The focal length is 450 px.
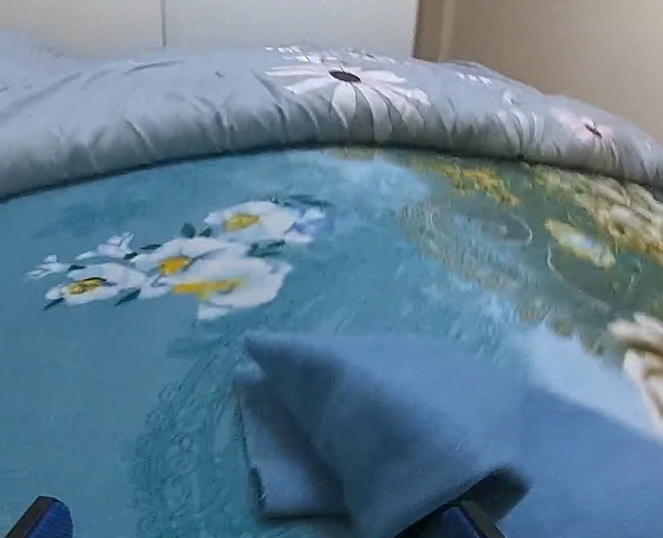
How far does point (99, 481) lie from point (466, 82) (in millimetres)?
740

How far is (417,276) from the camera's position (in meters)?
0.309

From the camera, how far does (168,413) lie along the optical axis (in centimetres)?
18.8

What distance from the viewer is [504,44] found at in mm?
2769

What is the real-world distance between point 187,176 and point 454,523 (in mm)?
413

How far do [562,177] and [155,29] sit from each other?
1.473 meters

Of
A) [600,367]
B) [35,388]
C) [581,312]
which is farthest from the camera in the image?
[581,312]

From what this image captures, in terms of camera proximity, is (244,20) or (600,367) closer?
(600,367)

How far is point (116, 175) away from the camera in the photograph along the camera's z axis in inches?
17.02

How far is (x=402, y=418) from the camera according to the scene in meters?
0.143

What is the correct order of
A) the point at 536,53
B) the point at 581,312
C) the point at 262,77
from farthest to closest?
1. the point at 536,53
2. the point at 262,77
3. the point at 581,312

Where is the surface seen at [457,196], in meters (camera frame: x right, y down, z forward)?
(0.132, -0.079, 0.450)

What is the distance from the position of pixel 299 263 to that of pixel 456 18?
12.202 ft

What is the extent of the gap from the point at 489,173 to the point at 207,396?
1.531ft

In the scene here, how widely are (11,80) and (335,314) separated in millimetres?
880

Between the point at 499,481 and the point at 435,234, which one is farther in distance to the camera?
the point at 435,234

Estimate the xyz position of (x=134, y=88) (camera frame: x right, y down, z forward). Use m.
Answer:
(-0.248, -0.258, 0.528)

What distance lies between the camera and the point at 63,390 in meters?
0.191

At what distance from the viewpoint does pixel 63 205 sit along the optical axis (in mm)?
373

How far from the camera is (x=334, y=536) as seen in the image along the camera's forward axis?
14.7 cm

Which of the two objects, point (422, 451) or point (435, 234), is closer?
point (422, 451)

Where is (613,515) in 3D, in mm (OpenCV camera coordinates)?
(146, 106, 161)

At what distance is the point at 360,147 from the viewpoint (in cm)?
54.4
